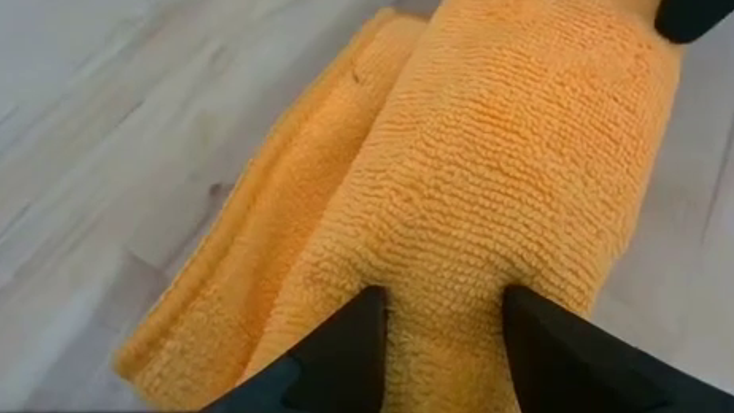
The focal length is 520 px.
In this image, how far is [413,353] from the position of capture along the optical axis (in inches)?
3.97

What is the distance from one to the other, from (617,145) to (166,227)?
104mm

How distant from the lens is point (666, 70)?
127 millimetres

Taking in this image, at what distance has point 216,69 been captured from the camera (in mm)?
139

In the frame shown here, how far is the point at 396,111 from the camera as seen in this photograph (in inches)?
4.72

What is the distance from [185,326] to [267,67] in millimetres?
73

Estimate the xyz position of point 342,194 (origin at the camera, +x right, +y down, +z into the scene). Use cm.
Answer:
(-0.5, -0.3, 11.2)

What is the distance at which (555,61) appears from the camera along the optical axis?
11.7 centimetres

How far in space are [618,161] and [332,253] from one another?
0.07 m

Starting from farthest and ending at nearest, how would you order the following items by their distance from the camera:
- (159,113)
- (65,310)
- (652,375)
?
(159,113), (65,310), (652,375)

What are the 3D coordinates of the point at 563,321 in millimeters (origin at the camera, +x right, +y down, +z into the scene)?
(33, 19, 83)

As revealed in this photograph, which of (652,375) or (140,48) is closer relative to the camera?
(652,375)

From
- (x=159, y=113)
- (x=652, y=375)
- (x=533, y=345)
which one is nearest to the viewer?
(x=652, y=375)

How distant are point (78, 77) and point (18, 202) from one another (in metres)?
0.04

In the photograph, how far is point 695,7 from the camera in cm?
12.5

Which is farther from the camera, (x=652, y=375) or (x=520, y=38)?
(x=520, y=38)

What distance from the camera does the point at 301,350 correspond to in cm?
7.6

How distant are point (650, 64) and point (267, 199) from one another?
0.325 ft

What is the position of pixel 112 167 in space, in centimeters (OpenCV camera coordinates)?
(-5.9, -0.9, 12.1)

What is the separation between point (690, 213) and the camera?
6.01 inches

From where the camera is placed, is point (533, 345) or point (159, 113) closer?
point (533, 345)

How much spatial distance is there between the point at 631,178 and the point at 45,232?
0.13 metres

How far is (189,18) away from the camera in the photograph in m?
0.14
